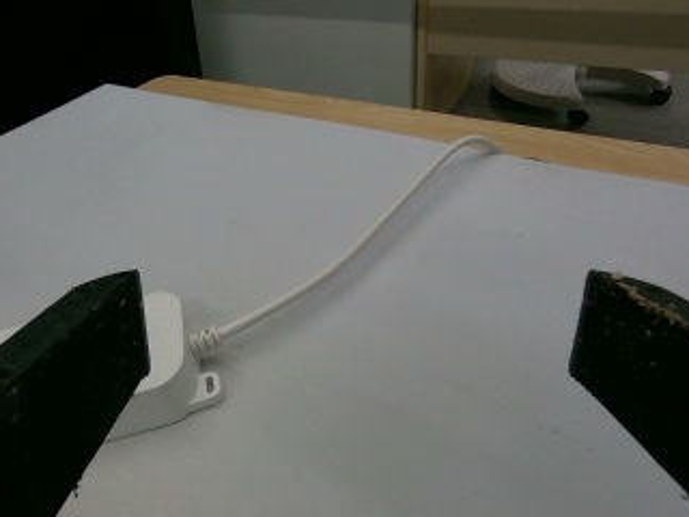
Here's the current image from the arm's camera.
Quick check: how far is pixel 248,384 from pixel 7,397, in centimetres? 19.4 centimetres
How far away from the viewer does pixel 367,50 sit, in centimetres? 141.6 centimetres
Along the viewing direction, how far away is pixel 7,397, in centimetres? 5.6 centimetres
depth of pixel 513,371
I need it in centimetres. 24.0 centimetres
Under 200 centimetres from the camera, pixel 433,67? yes
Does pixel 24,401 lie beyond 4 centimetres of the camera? yes
